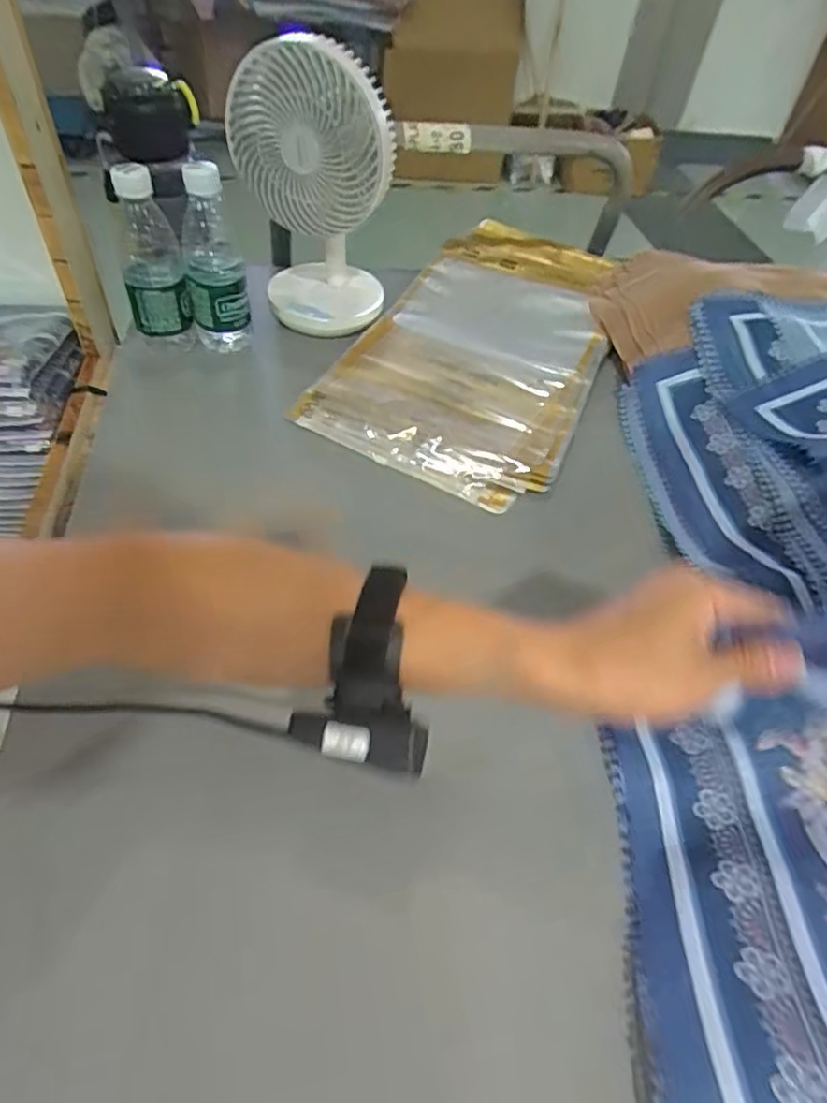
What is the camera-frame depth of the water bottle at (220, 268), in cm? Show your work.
Edge pixels: (196, 160), (228, 352)
Physical span across the line of sight ≈ 20.3 cm
Span in the image = sqrt((228 - 196)^2 + (352 - 160)^2) = 195 px
Focal length ≈ 630 px
Distance = focal length * physical span / span in the image = 630 * 20.3 / 195 = 65.6 cm
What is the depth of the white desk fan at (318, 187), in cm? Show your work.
Edge pixels: (281, 34), (361, 331)
Physical span across the line of sight ≈ 32.2 cm
Span in the image = sqrt((361 - 281)^2 + (331 - 34)^2) = 308 px
Distance = focal length * physical span / span in the image = 630 * 32.2 / 308 = 65.9 cm
